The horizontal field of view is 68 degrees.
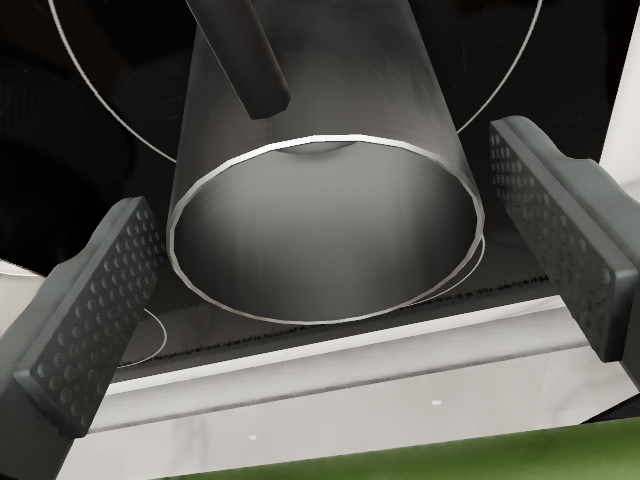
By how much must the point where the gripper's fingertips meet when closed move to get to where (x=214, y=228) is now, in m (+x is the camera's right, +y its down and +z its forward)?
(-0.037, 0.011, 0.026)

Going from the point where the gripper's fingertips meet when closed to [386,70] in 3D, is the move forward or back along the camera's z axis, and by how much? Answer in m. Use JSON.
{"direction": "back", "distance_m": 0.023}

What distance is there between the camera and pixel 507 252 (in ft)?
1.21

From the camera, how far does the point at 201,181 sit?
0.11 metres

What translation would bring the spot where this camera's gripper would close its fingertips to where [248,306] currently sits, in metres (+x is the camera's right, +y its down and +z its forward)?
(-0.024, 0.039, 0.022)

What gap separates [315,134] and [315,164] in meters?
0.12

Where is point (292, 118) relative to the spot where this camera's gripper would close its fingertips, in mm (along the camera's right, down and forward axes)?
(-5, -13, -38)

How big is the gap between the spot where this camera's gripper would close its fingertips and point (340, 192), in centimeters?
6.7

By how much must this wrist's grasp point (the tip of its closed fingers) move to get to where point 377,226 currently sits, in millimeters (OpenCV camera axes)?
(25, 9, 47)

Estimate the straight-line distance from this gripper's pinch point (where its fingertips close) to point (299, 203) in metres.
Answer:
0.06

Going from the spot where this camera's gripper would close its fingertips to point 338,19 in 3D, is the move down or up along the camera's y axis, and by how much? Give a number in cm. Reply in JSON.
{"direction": "up", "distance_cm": 4.7}

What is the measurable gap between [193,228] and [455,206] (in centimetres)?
8.7

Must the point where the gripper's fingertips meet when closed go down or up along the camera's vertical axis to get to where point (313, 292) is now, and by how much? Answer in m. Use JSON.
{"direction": "down", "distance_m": 0.035}

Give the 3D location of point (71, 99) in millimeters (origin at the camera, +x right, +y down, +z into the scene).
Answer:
(-121, -68, 229)

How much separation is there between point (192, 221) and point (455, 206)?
0.285 feet

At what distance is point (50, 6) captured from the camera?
0.19 m

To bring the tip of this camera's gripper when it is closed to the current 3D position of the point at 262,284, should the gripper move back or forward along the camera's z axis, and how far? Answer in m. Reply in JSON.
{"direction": "forward", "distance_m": 0.032}

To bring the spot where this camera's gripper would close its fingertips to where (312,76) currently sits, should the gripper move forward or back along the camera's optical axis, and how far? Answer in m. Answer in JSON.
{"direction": "back", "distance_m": 0.030}

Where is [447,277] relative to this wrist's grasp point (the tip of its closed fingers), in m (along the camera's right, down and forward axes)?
(0.043, 0.027, 0.010)

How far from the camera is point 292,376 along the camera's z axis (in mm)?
512
